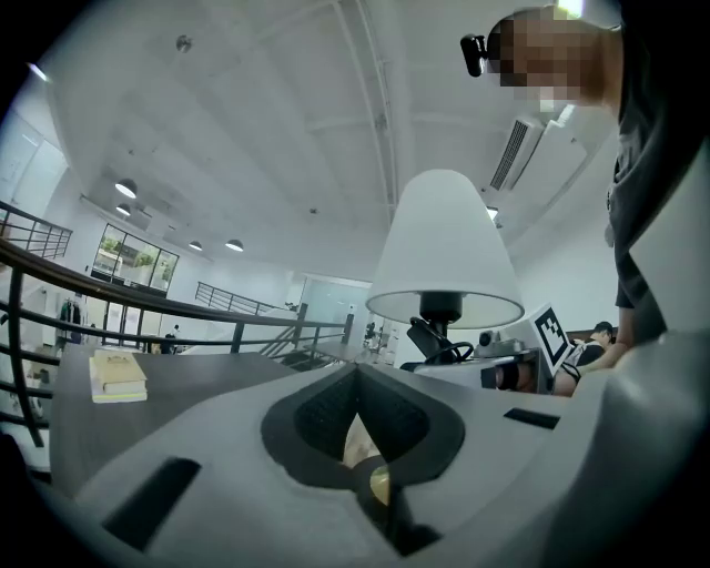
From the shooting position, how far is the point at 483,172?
6.577ft

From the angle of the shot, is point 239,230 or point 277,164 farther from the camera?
point 239,230

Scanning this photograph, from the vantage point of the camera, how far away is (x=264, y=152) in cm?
255.8

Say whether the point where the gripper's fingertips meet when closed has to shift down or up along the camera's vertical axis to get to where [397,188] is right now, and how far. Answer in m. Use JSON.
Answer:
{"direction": "up", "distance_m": 1.720}

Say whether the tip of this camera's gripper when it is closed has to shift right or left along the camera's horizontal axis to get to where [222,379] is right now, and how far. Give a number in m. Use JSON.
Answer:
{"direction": "left", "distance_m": 0.668}

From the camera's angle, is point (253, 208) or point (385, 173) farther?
point (253, 208)

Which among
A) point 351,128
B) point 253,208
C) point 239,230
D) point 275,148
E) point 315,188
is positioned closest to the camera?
point 351,128

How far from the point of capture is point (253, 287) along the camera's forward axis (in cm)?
545.4

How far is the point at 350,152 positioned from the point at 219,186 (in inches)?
148.37

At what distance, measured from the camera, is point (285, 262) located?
17.066 ft

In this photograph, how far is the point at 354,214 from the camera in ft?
13.762

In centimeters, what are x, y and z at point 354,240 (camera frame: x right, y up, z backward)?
(-3.3, 127.8, -487.4)

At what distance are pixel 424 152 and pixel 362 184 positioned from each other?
1.418 m

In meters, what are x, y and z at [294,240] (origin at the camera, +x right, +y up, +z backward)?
(-2.021, 1.433, -5.298)

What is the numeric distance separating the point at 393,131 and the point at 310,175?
204.4 cm

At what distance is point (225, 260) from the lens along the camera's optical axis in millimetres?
5830

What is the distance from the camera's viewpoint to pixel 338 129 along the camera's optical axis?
80.40 inches

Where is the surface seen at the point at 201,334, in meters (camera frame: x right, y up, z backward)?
(-5.439, -1.812, -4.564)

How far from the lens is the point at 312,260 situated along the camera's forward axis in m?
5.021

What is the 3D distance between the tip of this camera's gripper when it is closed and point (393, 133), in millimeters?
2596

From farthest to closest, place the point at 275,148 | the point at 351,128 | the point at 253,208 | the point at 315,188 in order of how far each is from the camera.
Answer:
the point at 253,208 > the point at 315,188 > the point at 275,148 > the point at 351,128

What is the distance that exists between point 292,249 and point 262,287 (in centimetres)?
175.6

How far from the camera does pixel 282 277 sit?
5.374m

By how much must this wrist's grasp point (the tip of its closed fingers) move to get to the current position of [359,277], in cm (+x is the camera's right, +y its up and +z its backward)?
(11.5, 20.3, -451.9)

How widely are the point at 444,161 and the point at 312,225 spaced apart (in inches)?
160.40

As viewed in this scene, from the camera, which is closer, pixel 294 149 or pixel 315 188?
pixel 294 149

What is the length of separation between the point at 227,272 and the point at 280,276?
8.335 feet
